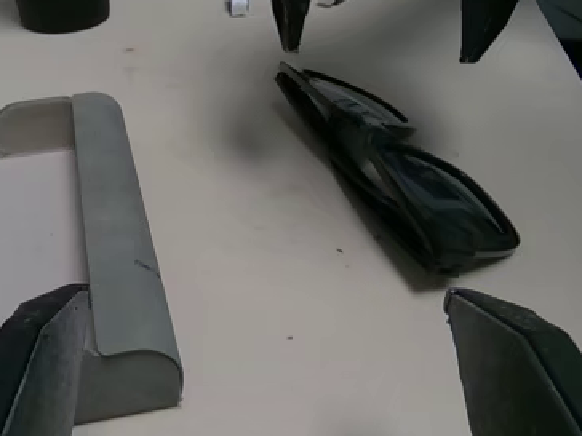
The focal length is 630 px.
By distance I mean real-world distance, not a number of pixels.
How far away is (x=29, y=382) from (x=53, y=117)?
20.2cm

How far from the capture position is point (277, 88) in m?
0.333

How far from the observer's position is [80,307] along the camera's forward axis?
0.115 m

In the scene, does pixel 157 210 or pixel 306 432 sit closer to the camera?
pixel 306 432

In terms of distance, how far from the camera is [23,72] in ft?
1.129

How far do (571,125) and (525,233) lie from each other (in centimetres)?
9.1

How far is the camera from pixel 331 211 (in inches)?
9.70

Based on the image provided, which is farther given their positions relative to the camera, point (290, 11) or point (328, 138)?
point (328, 138)

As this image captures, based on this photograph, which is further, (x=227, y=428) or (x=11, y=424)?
(x=227, y=428)

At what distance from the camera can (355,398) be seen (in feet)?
0.578

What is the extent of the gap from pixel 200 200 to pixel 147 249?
0.061 m

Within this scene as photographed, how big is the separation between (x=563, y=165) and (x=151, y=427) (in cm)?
20.3

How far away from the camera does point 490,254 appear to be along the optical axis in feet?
0.722

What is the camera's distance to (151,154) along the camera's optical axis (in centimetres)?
27.7

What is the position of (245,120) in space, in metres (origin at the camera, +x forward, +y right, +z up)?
(0.304, -0.022, 0.047)

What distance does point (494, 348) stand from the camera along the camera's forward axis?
0.104 m

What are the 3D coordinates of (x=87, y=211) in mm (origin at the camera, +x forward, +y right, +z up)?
(196, -66, 2)

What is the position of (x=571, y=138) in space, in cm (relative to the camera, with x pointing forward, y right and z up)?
(29.5, 12.2, 3.5)

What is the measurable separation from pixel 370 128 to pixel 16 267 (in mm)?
147

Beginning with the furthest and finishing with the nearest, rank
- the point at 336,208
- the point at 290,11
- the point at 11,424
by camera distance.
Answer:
the point at 336,208, the point at 290,11, the point at 11,424

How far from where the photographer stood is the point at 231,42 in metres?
0.385

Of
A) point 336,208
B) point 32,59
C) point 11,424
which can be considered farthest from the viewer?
point 32,59

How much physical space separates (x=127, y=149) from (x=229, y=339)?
9.5 centimetres
